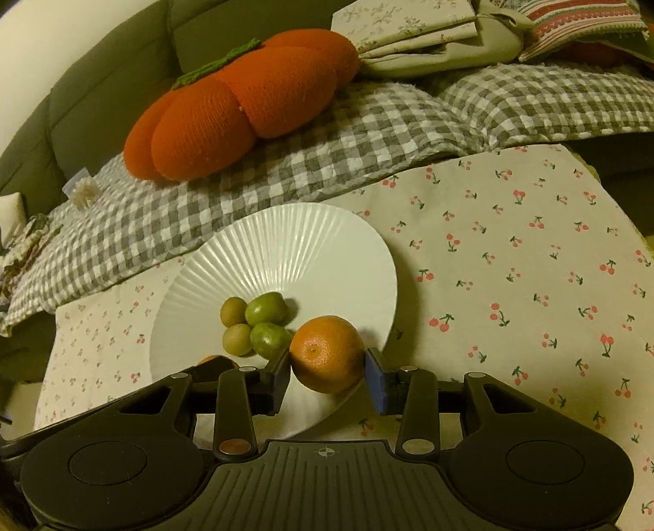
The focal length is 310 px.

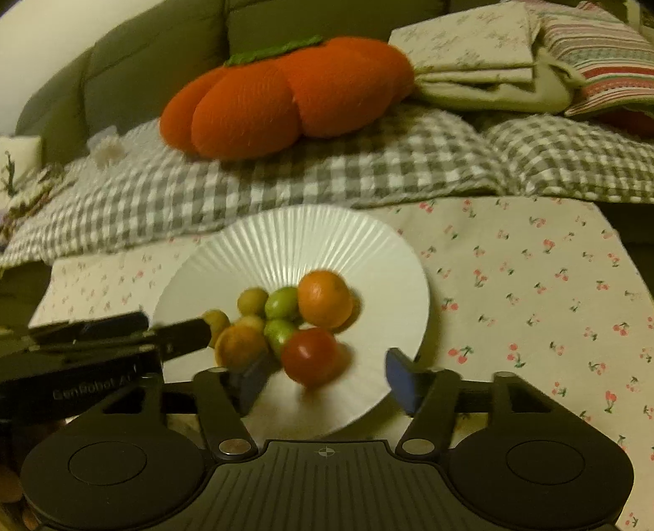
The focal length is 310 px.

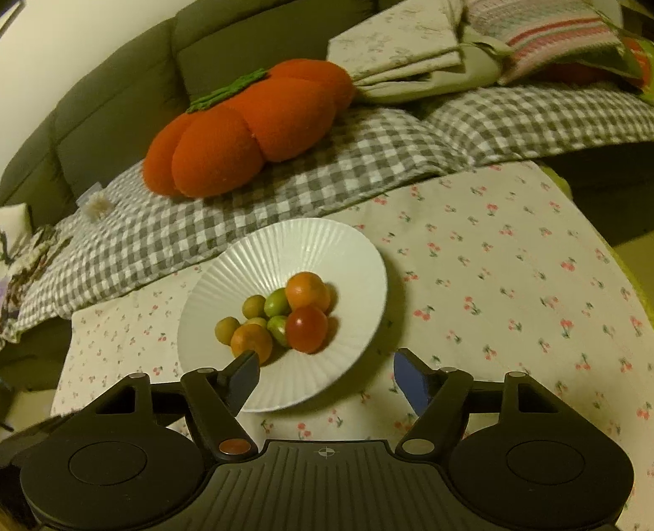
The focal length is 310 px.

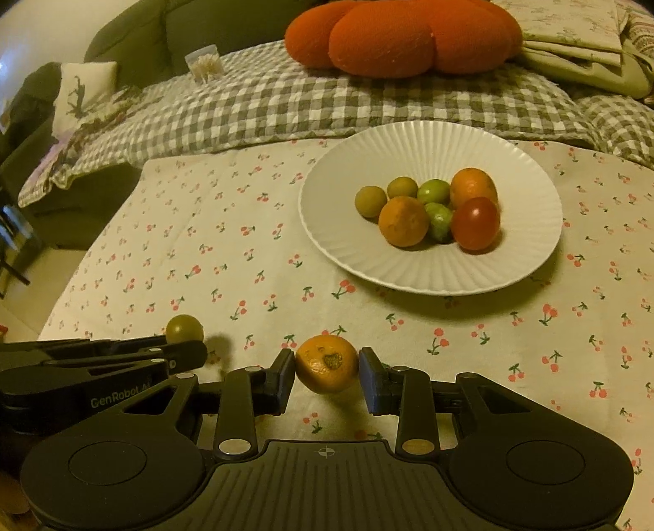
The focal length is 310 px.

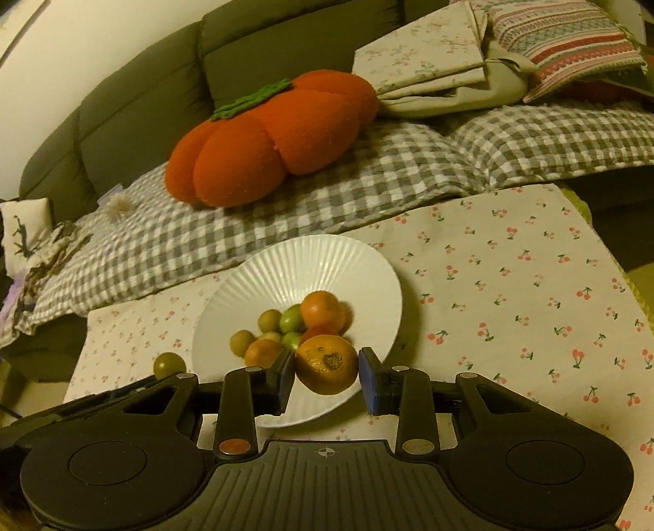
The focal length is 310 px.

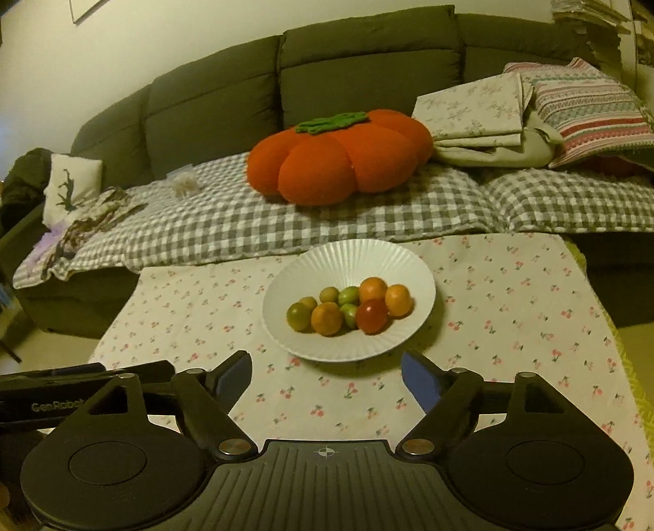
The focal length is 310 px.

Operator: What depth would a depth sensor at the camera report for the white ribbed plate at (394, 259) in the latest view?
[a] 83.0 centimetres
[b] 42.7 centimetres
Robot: [b]
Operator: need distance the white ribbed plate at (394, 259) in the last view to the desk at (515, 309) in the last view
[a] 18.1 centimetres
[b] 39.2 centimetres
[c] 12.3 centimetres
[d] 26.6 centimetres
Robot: [a]
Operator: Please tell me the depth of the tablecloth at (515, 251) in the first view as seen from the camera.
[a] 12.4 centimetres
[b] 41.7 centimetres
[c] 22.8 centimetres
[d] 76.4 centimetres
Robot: [c]
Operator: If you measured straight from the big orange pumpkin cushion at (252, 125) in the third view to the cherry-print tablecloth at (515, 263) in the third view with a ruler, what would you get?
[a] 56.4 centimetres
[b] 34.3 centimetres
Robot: [b]
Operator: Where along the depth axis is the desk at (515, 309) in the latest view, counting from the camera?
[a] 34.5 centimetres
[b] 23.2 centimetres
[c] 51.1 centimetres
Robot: [a]
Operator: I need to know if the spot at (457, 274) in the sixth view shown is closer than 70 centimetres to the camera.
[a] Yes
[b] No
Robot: [a]
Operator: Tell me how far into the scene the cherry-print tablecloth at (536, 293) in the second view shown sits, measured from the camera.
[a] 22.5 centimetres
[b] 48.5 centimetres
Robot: [a]
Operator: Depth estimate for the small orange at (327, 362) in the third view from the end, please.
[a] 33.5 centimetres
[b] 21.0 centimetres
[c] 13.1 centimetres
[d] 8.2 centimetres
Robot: [c]
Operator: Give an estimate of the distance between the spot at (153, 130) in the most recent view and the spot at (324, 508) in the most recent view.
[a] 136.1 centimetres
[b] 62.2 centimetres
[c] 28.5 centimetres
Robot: [a]
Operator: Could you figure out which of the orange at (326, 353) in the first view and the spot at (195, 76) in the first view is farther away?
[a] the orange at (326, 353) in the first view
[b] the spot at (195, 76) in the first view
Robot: [b]
